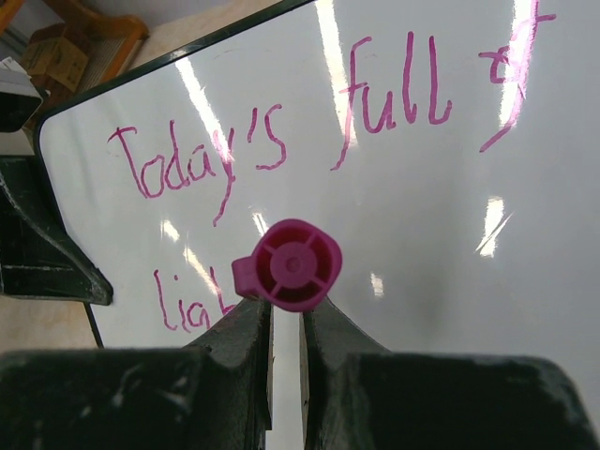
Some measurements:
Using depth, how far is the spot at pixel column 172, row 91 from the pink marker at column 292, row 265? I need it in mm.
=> Close to 182 millimetres.
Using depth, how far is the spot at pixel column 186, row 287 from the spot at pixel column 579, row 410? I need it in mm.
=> Close to 234 millimetres.
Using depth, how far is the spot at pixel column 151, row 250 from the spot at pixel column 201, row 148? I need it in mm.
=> Close to 82 millimetres.
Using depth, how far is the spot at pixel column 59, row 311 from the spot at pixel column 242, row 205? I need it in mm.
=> Close to 376 millimetres.
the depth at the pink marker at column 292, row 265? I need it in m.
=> The pink marker at column 292, row 265 sits about 0.074 metres away.
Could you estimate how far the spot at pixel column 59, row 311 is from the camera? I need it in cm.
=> Roughly 45.3 centimetres.
